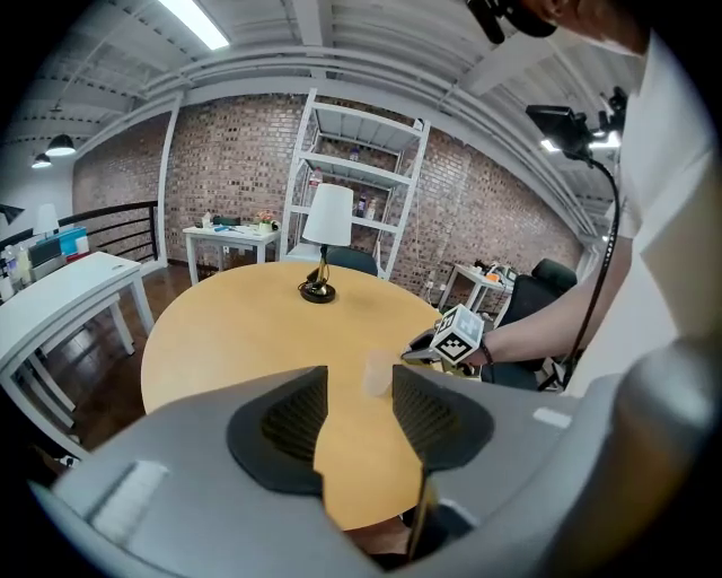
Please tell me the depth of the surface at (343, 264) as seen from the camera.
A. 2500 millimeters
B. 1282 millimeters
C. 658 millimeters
B. 1282 millimeters
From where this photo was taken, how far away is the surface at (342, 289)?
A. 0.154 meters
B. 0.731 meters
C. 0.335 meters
B. 0.731 meters
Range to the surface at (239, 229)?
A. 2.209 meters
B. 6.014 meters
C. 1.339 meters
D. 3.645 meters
C. 1.339 meters
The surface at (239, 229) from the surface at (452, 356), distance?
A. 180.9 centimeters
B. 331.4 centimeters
A. 180.9 centimeters
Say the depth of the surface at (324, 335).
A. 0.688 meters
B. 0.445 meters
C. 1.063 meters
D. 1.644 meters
B. 0.445 meters
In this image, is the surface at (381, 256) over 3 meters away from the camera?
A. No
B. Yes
A. No
